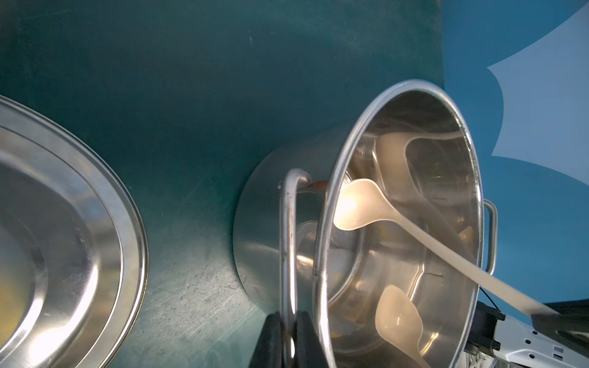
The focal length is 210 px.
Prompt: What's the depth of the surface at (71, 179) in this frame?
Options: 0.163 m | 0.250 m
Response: 0.163 m

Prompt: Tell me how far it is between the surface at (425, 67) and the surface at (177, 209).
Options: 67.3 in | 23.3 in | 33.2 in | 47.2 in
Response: 23.3 in

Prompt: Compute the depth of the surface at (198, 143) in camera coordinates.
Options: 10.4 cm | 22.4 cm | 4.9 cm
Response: 22.4 cm

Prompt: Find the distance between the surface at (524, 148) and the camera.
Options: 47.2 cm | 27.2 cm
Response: 47.2 cm

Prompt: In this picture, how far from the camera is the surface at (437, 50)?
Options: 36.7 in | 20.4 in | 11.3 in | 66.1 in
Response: 20.4 in

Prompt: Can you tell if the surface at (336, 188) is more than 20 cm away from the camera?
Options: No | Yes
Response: No

